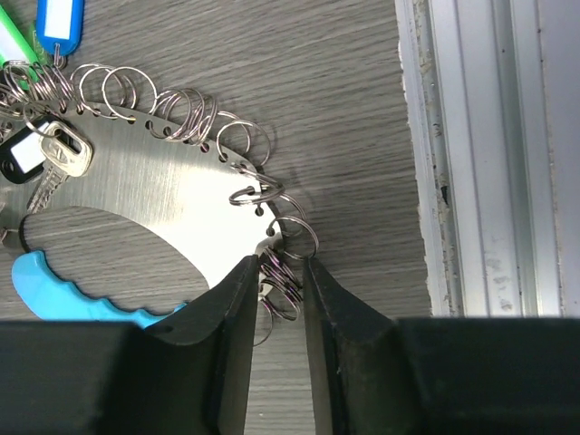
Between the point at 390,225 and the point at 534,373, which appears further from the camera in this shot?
the point at 390,225

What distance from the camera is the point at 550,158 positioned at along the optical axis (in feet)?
0.403

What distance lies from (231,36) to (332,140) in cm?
6.1

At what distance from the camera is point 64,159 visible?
17.2cm

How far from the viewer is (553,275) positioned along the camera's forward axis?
126mm

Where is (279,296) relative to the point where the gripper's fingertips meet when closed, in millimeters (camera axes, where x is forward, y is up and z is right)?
(8, -15, 0)

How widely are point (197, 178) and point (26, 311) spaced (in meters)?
0.133

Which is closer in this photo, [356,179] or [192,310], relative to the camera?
[192,310]

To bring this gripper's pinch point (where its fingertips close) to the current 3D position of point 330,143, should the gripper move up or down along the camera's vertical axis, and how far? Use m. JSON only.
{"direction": "up", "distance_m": 0.049}

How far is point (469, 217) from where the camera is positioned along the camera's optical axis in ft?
0.444

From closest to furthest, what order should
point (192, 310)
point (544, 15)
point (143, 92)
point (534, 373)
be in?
point (534, 373) < point (192, 310) < point (544, 15) < point (143, 92)

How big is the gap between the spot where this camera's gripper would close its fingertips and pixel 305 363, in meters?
0.049

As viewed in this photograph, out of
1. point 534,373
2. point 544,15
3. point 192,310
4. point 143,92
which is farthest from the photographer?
point 143,92

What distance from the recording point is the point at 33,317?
19.8 cm

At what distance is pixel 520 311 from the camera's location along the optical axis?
132mm

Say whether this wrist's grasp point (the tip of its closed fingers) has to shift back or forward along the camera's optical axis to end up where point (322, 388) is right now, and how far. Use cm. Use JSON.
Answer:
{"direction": "back", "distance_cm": 6.6}

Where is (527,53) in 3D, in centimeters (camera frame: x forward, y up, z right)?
(12.2, 5.8, 8.4)

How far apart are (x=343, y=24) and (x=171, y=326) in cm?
12.3

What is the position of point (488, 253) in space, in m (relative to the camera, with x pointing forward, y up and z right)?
(0.134, -0.012, 0.077)

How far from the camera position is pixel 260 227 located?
15.4 centimetres

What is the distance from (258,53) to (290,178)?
0.171 ft

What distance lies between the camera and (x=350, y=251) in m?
0.147

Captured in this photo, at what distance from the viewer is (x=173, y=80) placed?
0.510 feet

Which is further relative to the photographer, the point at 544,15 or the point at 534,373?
the point at 544,15

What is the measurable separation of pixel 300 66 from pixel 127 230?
111 millimetres

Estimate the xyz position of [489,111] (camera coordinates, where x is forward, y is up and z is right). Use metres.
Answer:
(0.128, 0.040, 0.074)

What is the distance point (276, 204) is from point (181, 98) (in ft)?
0.205
